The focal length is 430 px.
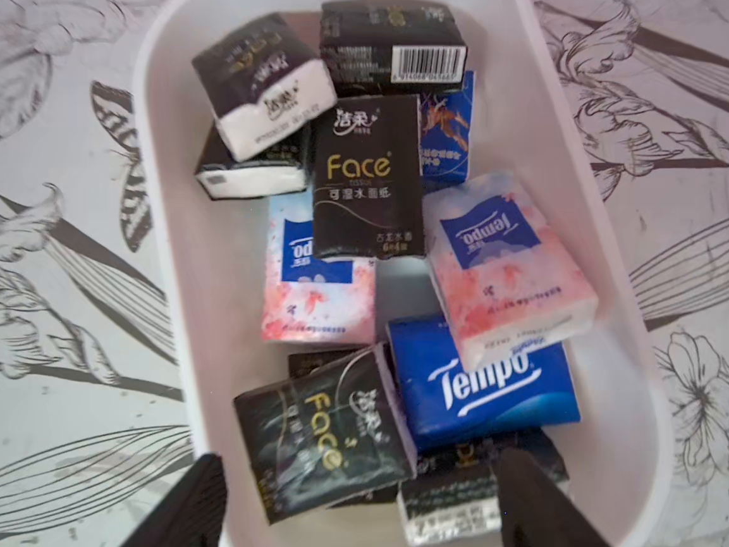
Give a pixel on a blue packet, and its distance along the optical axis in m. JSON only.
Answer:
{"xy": [482, 389], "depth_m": 0.186}

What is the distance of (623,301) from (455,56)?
111 mm

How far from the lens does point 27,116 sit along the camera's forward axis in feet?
0.795

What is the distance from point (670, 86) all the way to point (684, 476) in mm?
181

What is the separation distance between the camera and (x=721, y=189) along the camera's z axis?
0.215 metres

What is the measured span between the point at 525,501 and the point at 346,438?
0.306ft

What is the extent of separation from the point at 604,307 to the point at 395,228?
84mm

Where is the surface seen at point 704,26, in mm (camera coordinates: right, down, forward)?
(182, -124, 220)

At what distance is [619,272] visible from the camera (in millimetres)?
154

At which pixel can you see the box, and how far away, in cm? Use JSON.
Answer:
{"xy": [193, 258], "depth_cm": 17.6}

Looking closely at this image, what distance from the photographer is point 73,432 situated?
8.95 inches

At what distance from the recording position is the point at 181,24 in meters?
0.174

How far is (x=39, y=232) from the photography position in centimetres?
23.7

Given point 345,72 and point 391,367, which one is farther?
point 391,367

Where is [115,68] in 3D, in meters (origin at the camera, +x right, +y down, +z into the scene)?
(-0.148, -0.114, 0.241)

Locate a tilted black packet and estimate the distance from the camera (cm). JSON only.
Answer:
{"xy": [323, 434], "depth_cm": 17.2}

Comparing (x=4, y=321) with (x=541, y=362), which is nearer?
(x=541, y=362)

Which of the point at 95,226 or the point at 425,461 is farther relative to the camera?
the point at 95,226

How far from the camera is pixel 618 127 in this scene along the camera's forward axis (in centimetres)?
22.0

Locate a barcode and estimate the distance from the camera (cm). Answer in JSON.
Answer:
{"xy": [425, 61], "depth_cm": 17.5}

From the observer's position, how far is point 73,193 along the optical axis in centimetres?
23.8
